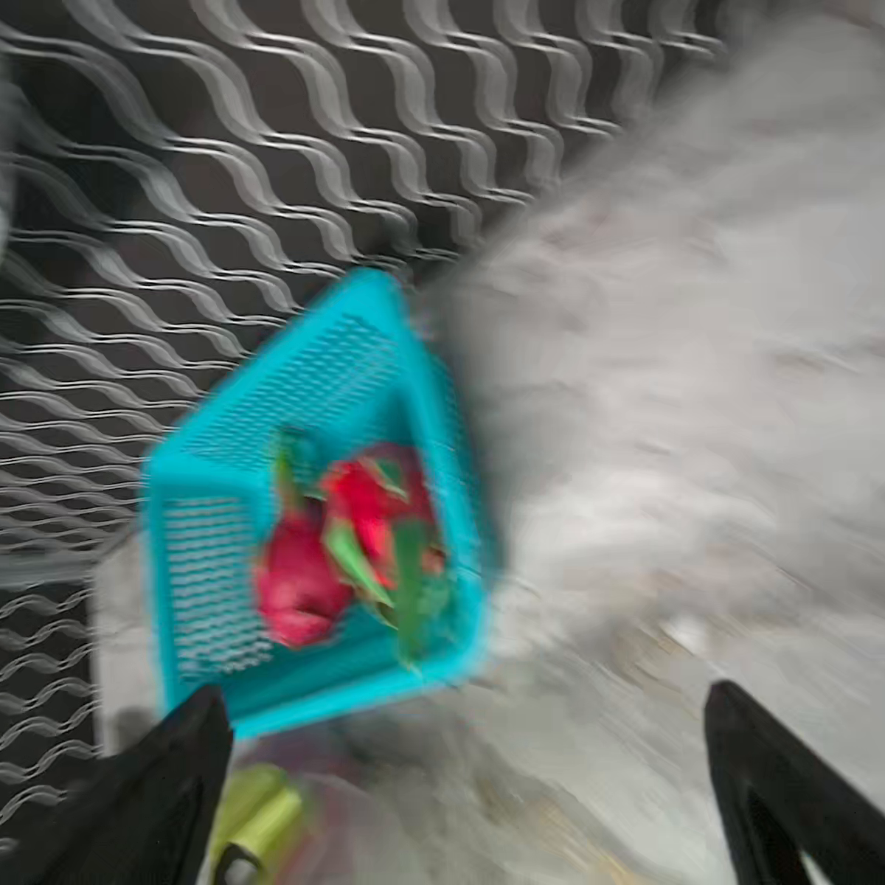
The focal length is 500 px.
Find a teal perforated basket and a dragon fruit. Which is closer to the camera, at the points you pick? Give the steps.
Teal perforated basket: pixel (347, 382), depth: about 45.9 cm
Dragon fruit: pixel (303, 594), depth: about 40.3 cm
Comparison: 40.3 < 45.9
Closer to the camera: dragon fruit
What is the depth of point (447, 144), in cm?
38.8
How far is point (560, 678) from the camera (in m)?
0.358
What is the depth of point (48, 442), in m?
0.545
